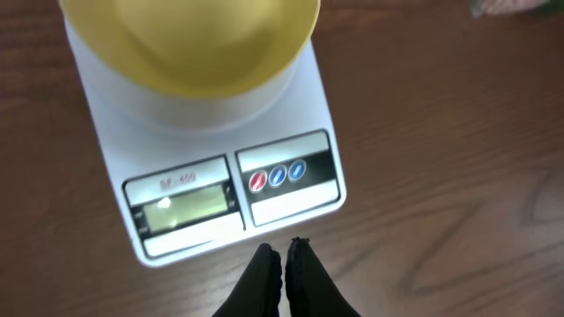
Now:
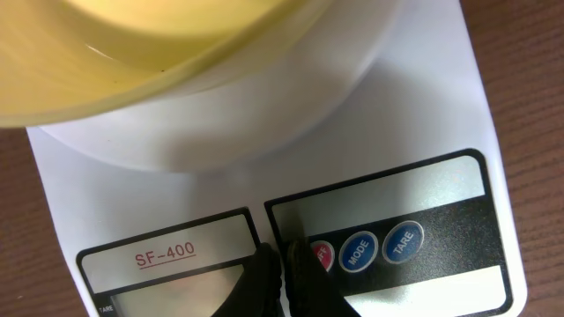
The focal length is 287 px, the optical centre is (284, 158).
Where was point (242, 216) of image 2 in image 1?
[223, 158]
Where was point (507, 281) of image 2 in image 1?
[338, 186]
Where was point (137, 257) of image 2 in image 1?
[161, 182]
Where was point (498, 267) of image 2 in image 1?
[334, 180]
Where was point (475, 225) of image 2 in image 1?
[325, 162]
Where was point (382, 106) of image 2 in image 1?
[287, 109]
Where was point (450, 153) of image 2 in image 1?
[315, 130]
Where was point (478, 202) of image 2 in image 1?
[326, 151]
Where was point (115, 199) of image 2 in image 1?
[151, 149]
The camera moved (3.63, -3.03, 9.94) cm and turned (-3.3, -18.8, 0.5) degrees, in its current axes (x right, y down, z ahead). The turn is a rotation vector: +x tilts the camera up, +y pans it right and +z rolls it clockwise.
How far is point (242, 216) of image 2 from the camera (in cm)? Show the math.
Match in image 1: (223, 158)
Lens distortion: small
Without the rotation = (223, 158) rotated by (3.3, 18.8, -0.5) degrees = (318, 142)
Shift in x = 318 - 242 = 76 px
Pixels from centre = 318 - 284 = 34 px
Depth = (focal length * move right - pixels from centre * move ahead) / shift = (287 * 3.63 - 34 * 9.94) / 76 = (1041.81 - 337.96) / 76 = 703.85 / 76 = 9.3 cm
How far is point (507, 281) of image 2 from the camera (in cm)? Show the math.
Match in image 1: (338, 186)
Lens distortion: small
Without the rotation = (338, 186) rotated by (3.3, 18.8, -0.5) degrees = (446, 171)
Shift in y = 171 - 281 = -110 px
Pixels from centre = 171 - 158 = 13 px
Depth = (focal length * move down - pixels from centre * move ahead) / shift = (287 * (-3.03) - 13 * 9.94) / (-110) = (-869.61 - 129.22) / (-110) = -998.83 / (-110) = 9.1 cm
